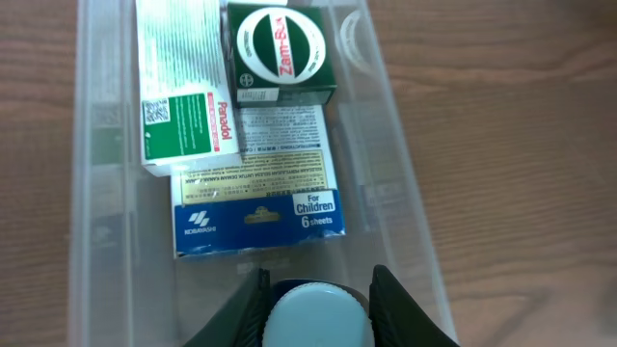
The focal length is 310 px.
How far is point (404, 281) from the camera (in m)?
0.222
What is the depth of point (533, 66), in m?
0.307
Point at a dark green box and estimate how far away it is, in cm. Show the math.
Position in the image: (283, 75)
Endpoints: (233, 56), (328, 51)
Apparent span = sqrt((328 - 233)**2 + (56 - 51)**2) = 95 px
True span ~ 5.9 cm
Distance = focal length * true span / apparent span = 310 * 5.9 / 95 = 19.3 cm
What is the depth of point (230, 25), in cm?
18.7
